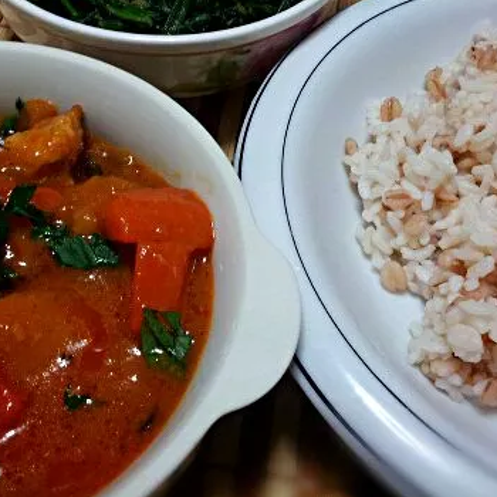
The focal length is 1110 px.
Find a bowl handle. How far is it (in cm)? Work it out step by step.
Pixel: (261, 328)
Opposite edges: (243, 406), (279, 252)
Span in pixels = √((279 - 243)² + (406 - 252)²) = 158 px
True span ≈ 4.1 cm
Depth = focal length · true span / span in pixels = 1110 · 4.1 / 158 = 28.8 cm
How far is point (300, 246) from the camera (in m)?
0.329
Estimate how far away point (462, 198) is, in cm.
36.7
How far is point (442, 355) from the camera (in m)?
0.330
